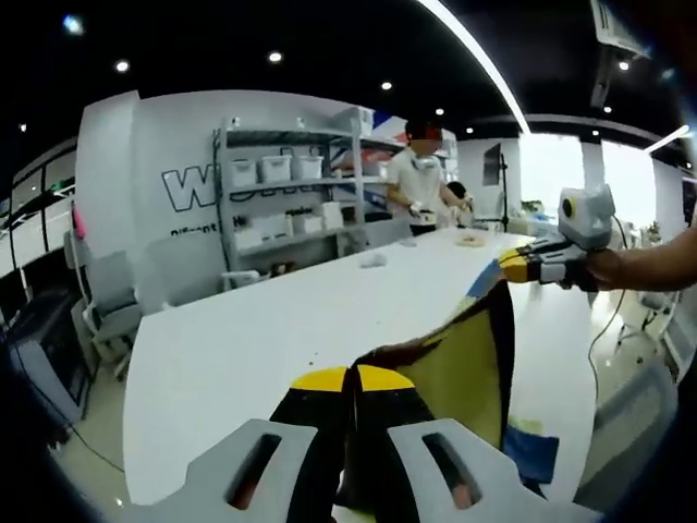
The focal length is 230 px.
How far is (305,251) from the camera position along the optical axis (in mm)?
2833

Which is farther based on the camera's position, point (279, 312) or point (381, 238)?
point (381, 238)

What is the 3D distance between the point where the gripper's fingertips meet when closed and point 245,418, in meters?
0.343

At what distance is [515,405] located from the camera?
0.891ft

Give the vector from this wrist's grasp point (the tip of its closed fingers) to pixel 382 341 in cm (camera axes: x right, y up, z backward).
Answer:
(7.5, -14.3, -40.5)

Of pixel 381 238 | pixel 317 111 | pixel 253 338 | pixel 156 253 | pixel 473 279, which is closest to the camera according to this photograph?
pixel 253 338

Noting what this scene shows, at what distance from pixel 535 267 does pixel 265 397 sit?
477 mm

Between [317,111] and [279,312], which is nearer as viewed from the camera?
[279,312]

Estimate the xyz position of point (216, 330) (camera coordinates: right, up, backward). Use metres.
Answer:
(-0.409, -0.209, -0.584)

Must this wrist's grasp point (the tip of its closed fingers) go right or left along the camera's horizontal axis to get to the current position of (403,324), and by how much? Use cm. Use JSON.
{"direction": "right", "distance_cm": 13.9}

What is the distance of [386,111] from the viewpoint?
352.4 cm

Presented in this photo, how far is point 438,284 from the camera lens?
81.9cm

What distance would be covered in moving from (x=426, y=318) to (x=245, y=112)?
2.817 meters

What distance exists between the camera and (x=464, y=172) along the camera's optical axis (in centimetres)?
492.1

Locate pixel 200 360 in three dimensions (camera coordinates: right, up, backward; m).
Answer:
(-0.378, -0.247, -0.447)

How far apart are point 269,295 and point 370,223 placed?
898mm

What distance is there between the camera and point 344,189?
10.492ft

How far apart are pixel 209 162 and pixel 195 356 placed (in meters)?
2.300

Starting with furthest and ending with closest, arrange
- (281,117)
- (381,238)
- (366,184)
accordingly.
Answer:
(366,184), (281,117), (381,238)

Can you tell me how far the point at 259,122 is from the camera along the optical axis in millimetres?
2240

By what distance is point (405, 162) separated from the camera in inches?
66.23

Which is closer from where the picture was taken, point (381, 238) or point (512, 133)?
point (381, 238)

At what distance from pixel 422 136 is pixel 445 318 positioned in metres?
1.540

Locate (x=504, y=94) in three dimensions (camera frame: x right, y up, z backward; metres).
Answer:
(2.124, 2.324, -2.054)

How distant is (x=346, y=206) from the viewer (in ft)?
10.132

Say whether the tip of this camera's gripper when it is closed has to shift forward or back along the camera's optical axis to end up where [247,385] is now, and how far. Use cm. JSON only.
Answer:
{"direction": "forward", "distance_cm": 26.4}

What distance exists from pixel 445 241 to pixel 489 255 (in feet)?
1.340
